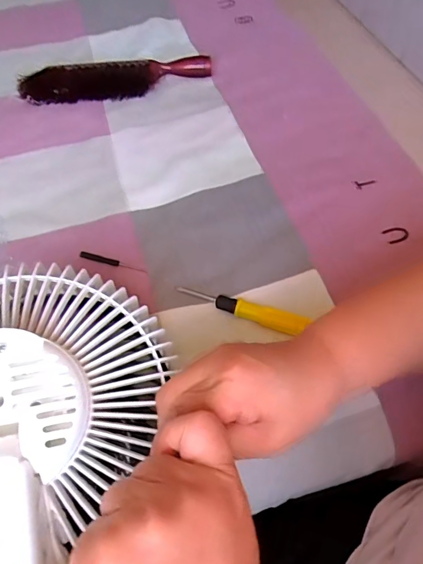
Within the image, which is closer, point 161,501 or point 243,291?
point 161,501

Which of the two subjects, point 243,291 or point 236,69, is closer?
point 243,291

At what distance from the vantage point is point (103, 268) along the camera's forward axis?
45.4 cm

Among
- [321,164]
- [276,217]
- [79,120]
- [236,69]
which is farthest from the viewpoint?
[236,69]

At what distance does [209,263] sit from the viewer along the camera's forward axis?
43.9cm

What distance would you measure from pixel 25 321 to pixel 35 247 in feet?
0.64

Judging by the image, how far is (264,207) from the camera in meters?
0.48

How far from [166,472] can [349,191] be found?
0.39m

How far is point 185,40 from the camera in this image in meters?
0.72

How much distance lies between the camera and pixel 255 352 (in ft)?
0.83

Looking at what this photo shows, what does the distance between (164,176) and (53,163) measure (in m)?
0.15

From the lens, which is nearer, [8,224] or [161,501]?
[161,501]

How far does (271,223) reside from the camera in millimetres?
468

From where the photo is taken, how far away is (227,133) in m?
0.56

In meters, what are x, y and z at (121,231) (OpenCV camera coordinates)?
(-0.101, -0.056, 0.477)

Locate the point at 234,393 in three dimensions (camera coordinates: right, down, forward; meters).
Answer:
(0.012, 0.061, 0.232)

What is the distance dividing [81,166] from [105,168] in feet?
0.11

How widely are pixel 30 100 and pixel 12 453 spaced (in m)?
0.55

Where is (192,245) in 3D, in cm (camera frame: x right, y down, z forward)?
(-2.0, -3.9, 45.4)

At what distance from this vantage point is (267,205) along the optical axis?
1.581 ft

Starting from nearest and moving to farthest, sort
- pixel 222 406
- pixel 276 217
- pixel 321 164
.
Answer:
pixel 222 406 < pixel 276 217 < pixel 321 164

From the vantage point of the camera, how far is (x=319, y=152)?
53.2cm

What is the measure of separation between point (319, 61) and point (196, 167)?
306mm
